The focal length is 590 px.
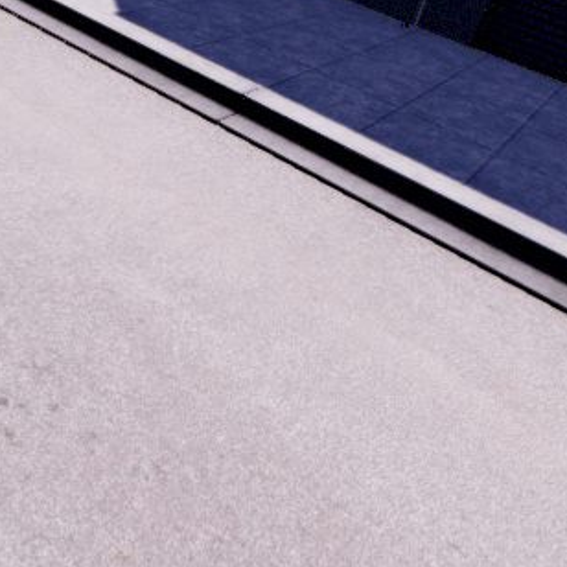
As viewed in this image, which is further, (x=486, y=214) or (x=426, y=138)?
(x=426, y=138)

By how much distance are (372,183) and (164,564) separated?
4261mm

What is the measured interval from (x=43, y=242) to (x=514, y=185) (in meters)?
4.76

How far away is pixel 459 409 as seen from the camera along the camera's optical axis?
416 cm

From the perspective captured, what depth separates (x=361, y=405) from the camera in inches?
156

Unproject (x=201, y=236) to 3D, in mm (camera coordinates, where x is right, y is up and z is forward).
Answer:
(-698, 401, 4837)

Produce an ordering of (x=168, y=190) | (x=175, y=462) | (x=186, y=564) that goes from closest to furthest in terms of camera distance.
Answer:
(x=186, y=564) < (x=175, y=462) < (x=168, y=190)

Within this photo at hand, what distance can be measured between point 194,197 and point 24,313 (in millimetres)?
1982

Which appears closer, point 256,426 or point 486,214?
point 256,426

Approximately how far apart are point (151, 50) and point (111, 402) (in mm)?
4966

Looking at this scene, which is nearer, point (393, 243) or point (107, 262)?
point (107, 262)

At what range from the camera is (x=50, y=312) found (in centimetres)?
382

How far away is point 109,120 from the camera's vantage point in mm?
5893

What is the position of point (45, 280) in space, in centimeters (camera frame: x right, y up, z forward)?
(-169, 3, 401)

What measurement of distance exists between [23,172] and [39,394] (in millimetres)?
2378

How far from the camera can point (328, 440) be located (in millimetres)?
3675

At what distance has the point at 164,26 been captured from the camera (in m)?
7.57

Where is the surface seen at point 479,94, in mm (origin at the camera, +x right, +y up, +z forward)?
(2679, 2643, 8330)

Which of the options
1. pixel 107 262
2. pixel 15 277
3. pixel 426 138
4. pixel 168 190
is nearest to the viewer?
pixel 15 277

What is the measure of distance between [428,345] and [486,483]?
1097 millimetres

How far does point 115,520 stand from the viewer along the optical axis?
296 cm

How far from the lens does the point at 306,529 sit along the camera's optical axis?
3.22 m

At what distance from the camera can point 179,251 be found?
4626 mm
